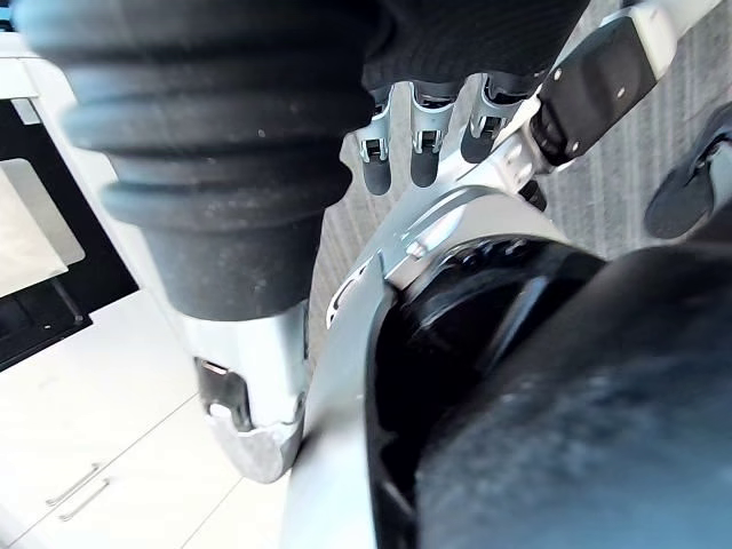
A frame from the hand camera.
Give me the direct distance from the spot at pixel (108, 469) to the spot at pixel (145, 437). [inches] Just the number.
5.8
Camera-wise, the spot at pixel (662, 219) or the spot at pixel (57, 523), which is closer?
spot at pixel (662, 219)
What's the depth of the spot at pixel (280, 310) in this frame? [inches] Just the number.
2.6
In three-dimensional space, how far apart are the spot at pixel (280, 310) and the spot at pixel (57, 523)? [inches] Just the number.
57.5
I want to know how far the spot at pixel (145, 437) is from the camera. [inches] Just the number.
50.1
